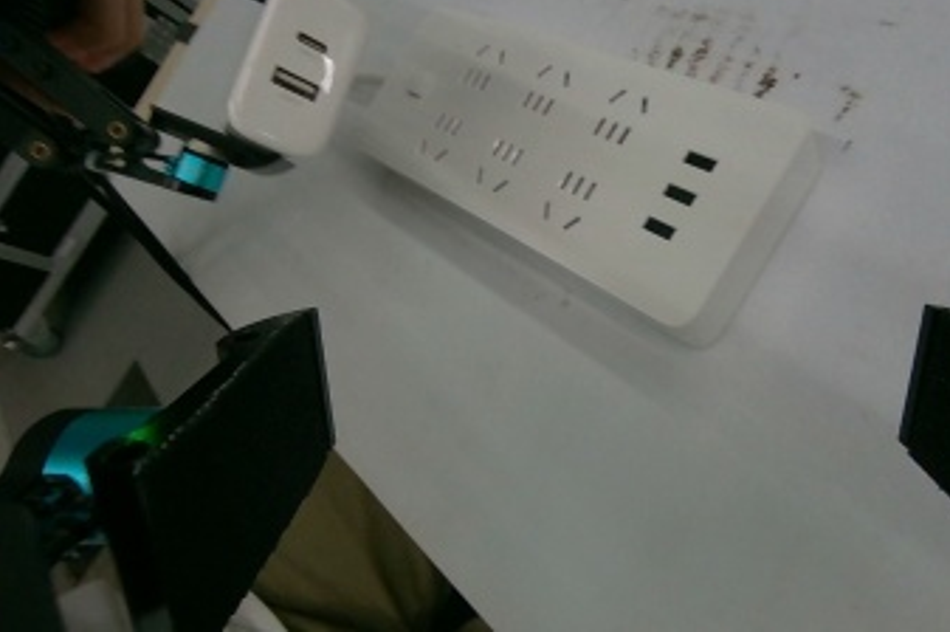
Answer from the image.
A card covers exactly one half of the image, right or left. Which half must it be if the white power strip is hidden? right
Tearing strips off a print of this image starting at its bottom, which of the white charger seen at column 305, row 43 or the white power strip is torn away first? the white power strip
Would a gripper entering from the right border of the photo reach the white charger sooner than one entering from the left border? no
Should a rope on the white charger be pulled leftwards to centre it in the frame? no
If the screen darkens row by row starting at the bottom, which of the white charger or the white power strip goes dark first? the white power strip
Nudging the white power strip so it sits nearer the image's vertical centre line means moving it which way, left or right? left
